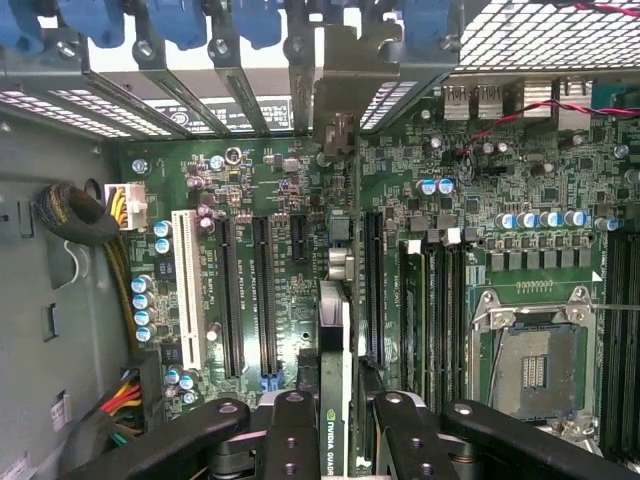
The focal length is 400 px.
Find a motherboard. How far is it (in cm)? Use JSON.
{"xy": [456, 249], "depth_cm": 21.4}
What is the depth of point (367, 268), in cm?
22.1
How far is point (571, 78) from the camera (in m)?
0.188
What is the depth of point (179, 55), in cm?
10.6
